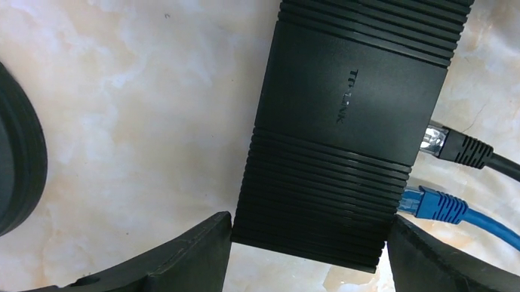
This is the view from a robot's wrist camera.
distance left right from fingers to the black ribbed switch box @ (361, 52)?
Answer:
2.0 centimeters to the right.
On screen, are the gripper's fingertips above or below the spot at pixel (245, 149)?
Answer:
Below.
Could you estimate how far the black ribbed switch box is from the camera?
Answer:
About 11.5 centimeters.
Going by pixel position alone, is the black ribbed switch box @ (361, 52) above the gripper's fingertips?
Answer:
Yes.
